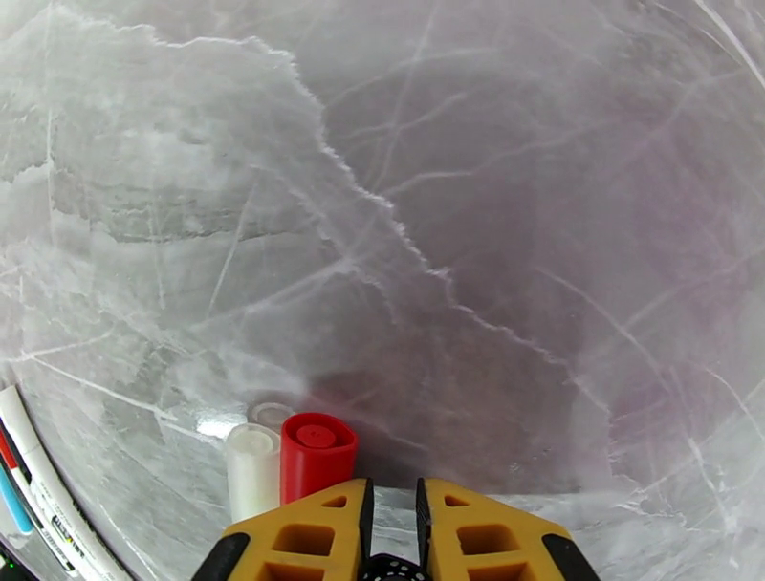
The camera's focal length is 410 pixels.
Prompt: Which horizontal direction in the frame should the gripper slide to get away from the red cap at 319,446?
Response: Right.

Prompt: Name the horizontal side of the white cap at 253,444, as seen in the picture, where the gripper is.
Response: Right.

